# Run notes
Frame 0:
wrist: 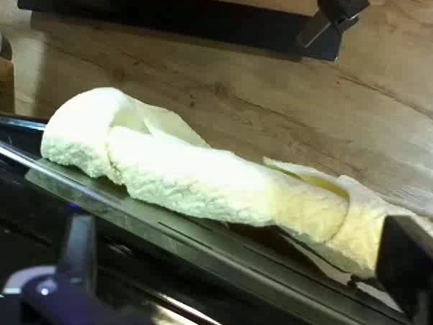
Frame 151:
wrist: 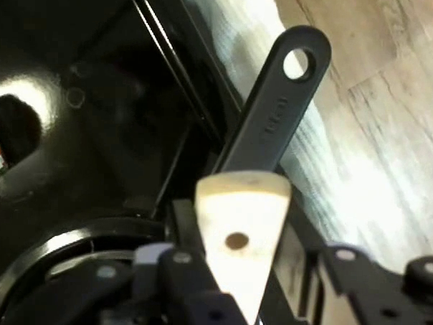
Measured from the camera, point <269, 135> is 29.1 cm away.
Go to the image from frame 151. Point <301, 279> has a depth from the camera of 14.9 cm.
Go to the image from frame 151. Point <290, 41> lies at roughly 28.2 cm from the camera.
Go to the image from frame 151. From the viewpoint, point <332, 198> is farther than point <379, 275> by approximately 35.4 cm.
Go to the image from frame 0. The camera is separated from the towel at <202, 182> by 33.4 cm.
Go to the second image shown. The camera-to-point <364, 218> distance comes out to 145.1 cm.
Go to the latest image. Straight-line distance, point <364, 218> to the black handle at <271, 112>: 122.9 cm.
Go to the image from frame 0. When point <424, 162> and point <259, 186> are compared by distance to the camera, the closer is point <259, 186>.
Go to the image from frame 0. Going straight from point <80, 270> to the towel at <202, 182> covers 21.5 cm.
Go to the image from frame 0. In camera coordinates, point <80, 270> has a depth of 12.1 cm.
